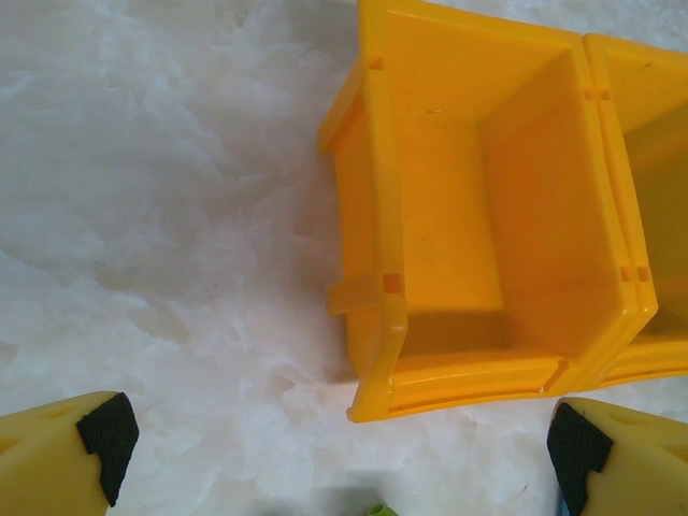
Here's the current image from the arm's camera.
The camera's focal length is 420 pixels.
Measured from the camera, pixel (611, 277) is 0.194m away.
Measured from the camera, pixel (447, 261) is 0.249m away.
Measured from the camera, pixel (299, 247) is 0.226m away.
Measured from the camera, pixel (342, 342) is 0.223m away.
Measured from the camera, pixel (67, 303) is 0.188m away.
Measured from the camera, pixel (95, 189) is 0.201m away.
